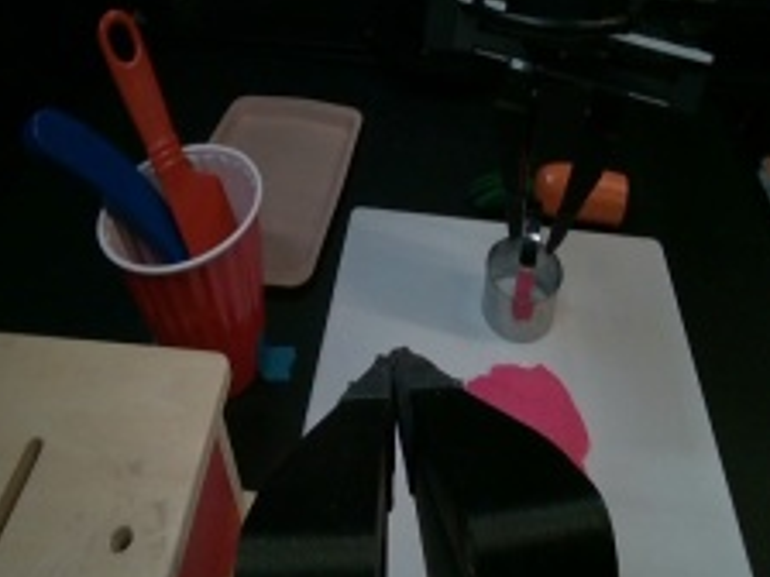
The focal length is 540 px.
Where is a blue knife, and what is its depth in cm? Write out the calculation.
Pixel: (97, 152)
Endpoints: (99, 200), (133, 161)
Size in the image = sqrt((133 - 99)^2 + (200 - 161)^2) = 52 px
Physical size ≈ 2.8 cm
Distance = focal length * physical size / size in the image = 540 * 2.8 / 52 = 29.1 cm
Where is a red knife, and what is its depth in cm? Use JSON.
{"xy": [146, 97], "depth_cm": 32.0}
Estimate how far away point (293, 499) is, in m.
0.079
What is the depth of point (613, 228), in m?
0.466
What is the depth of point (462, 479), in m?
0.082
